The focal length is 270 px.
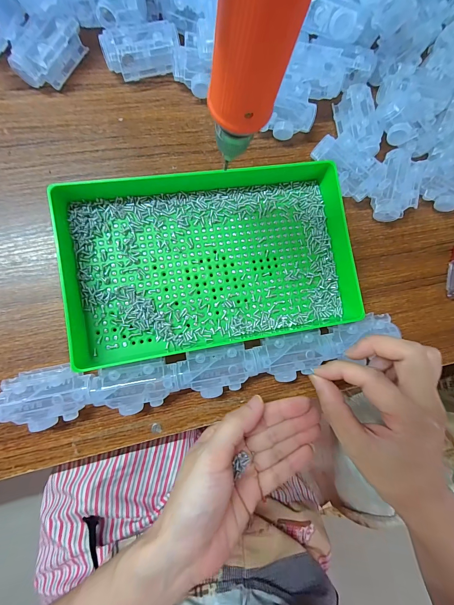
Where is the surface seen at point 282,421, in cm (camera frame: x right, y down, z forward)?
(4.7, 10.0, 22.5)

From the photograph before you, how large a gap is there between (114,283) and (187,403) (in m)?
0.129

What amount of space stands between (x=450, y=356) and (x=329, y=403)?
6.94 inches

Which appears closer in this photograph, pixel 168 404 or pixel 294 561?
pixel 168 404

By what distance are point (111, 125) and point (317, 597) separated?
0.529 m

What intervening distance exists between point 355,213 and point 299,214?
7.0cm

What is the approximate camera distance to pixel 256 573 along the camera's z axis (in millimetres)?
280

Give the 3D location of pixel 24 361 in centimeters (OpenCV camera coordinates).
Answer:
(-17.5, 5.1, 23.2)

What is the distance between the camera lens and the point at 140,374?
0.223 m

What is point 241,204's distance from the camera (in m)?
0.256

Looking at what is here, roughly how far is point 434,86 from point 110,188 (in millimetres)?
344

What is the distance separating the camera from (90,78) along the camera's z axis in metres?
0.256

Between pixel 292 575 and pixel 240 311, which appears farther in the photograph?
pixel 292 575

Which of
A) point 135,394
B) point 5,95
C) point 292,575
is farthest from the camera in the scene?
point 292,575

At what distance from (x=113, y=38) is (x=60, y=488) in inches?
17.69

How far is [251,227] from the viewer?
256 mm

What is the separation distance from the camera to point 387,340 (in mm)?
195

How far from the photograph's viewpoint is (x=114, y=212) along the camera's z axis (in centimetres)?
23.8

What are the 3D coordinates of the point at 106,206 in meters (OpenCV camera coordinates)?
(-0.106, -0.084, 0.236)

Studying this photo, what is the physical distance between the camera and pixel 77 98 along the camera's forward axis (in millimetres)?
254

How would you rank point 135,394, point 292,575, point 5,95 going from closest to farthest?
point 135,394 → point 5,95 → point 292,575

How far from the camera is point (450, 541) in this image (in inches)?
7.74

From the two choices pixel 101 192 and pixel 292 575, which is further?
pixel 292 575
